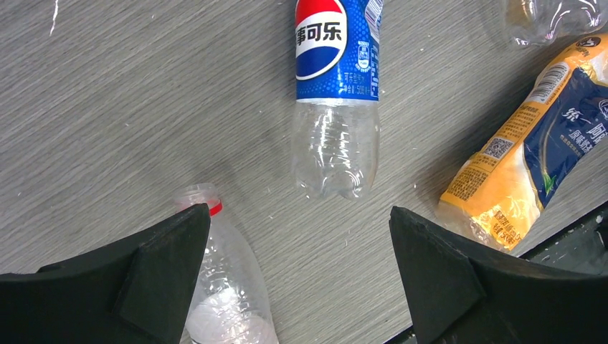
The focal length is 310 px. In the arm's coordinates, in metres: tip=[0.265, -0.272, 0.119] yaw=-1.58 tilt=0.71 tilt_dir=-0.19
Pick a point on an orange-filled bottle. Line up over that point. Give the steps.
Orange-filled bottle: pixel (495, 200)
Going straight down, the gripper lands at: (279, 173)
Offset right in the picture: about 0.148 m
Offset up in the picture: about -0.013 m
Picture right, in the arm's axes = (cos(yaw), sin(yaw)) = (cos(-1.58), sin(-1.58)) = (-0.009, -1.000)
Picture up, in the arm's axes = (-sin(yaw), cos(yaw)) = (1.000, -0.009)
Move = offset right * picture right + offset up * picture up = 0.148 * (-0.009, -1.000) + (-0.013) * (1.000, -0.009) = (-0.014, -0.148) m
New position = tip + move = (0.265, -0.272) + (-0.014, -0.148) = (0.251, -0.420) m
Length of the move = sqrt((-0.014)^2 + (-0.148)^2) = 0.149 m
Lined up already (within 0.02 m)? 0.149 >= 0.02, so no
